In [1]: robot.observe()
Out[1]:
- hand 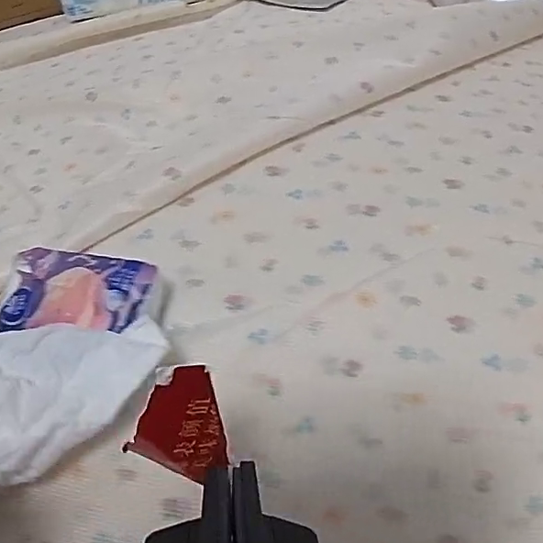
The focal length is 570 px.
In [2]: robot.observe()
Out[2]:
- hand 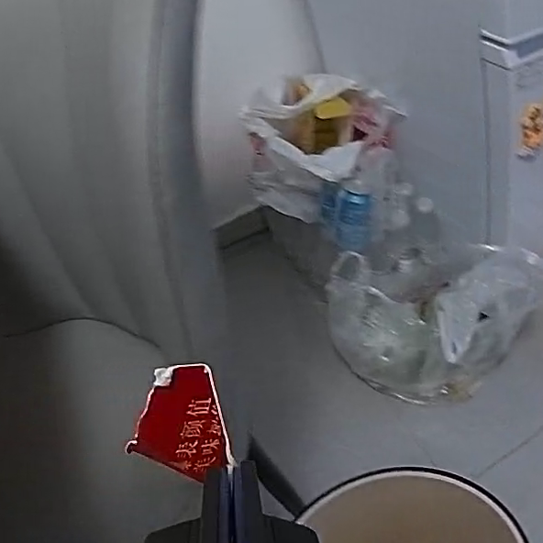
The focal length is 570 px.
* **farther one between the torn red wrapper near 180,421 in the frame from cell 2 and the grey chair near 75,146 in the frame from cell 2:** grey chair
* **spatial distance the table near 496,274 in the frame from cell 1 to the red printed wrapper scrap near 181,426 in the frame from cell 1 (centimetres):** 15.8
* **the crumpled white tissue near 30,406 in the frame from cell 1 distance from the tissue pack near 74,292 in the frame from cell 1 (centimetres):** 5.3
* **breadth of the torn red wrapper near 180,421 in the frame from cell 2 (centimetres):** 2.1
